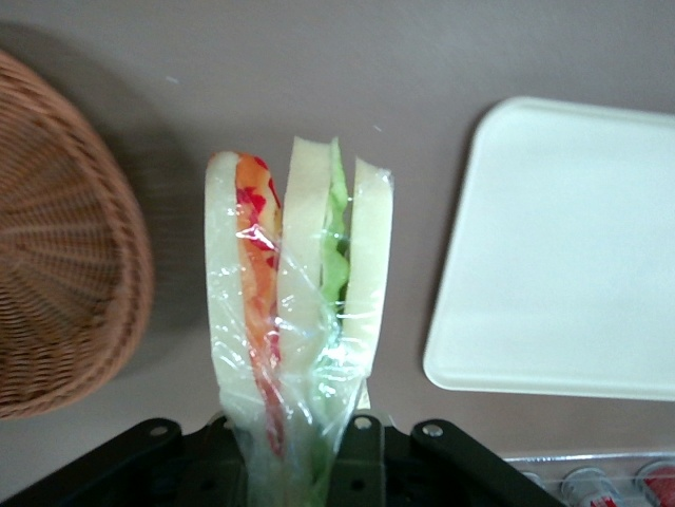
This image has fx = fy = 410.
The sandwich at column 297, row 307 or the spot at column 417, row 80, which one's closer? That would be the sandwich at column 297, row 307.
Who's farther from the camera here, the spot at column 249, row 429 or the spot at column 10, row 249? The spot at column 10, row 249 sits farther back.
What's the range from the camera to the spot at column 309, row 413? Maybe 11.6 cm.
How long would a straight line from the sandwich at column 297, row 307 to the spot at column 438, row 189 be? It comes to 24.0 cm.
